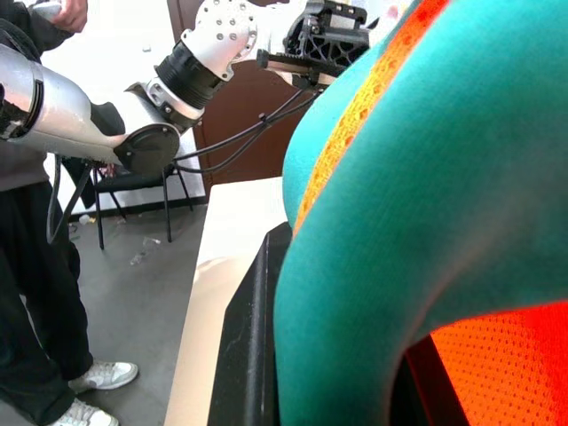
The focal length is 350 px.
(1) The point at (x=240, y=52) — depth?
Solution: ~32.6 cm
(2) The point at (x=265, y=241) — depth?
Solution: ~8.2 cm
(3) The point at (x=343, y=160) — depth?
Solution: ~5.1 cm
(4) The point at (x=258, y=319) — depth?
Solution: ~6.2 cm
